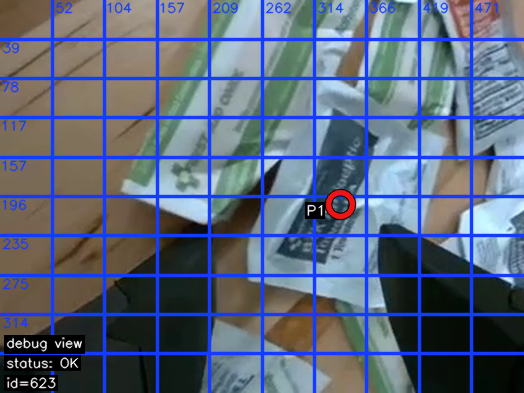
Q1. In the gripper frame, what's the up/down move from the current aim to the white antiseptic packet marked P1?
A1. 0.6 cm up

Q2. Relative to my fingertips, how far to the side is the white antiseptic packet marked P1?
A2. 0.9 cm to the right

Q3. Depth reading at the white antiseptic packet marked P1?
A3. 11.8 cm

